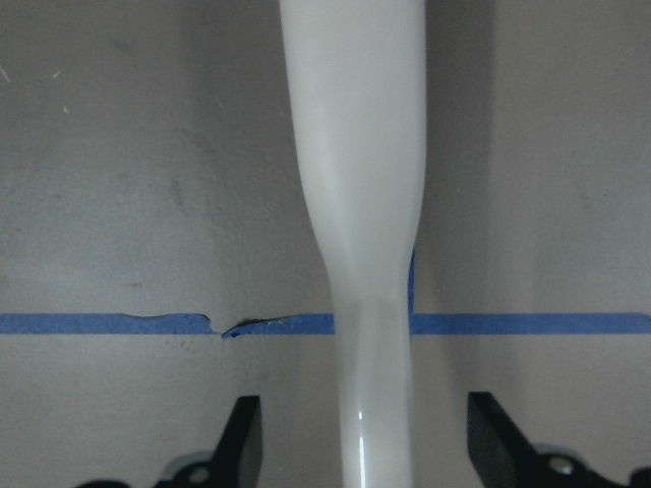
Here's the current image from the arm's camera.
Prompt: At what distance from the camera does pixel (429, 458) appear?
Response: 224 mm.

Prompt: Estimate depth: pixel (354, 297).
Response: 138 mm.

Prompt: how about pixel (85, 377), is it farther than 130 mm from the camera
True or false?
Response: True.

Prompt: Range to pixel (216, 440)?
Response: 226 mm.

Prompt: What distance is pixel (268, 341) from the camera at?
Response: 210 mm.

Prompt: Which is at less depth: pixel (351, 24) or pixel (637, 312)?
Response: Pixel (351, 24).

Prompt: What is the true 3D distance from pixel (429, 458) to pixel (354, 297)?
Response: 128 mm.

